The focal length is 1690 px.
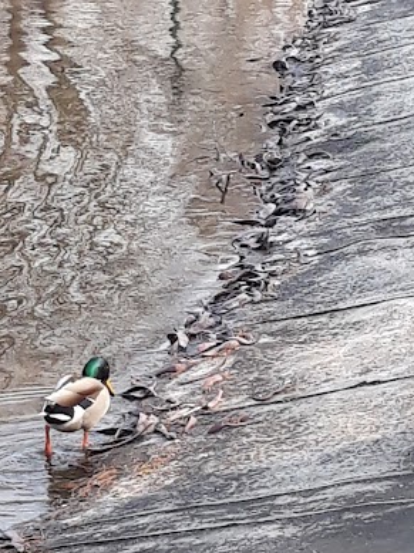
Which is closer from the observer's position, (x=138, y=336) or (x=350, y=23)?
(x=138, y=336)

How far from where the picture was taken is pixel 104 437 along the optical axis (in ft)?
30.3

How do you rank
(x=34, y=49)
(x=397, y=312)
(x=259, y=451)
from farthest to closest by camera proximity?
1. (x=34, y=49)
2. (x=397, y=312)
3. (x=259, y=451)

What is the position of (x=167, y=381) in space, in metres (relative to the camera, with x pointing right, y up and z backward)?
(-0.23, -0.61, -9.84)

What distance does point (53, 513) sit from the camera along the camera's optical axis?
8.26 meters

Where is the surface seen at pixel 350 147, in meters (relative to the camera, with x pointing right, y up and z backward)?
(1.21, 1.09, -14.22)

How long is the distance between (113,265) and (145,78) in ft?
19.8

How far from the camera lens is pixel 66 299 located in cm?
1118

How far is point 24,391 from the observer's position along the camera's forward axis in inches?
383

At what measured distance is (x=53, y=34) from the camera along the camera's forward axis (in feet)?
64.5

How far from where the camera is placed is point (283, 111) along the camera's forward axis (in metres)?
15.9

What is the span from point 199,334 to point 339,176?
3327mm

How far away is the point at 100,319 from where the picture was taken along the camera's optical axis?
10885 millimetres

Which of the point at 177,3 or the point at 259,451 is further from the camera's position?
the point at 177,3

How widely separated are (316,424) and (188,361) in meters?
1.50

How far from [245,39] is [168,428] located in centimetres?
1110

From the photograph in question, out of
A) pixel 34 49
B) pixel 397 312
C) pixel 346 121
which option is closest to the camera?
pixel 397 312

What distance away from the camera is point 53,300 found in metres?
11.1

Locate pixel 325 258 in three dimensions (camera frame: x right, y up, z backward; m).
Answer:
(0.80, 0.13, -11.46)

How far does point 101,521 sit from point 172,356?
2.39 metres

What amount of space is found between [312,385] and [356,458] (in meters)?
1.22

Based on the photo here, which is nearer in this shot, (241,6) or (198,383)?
(198,383)

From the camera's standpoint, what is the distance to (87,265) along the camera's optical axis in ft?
38.8
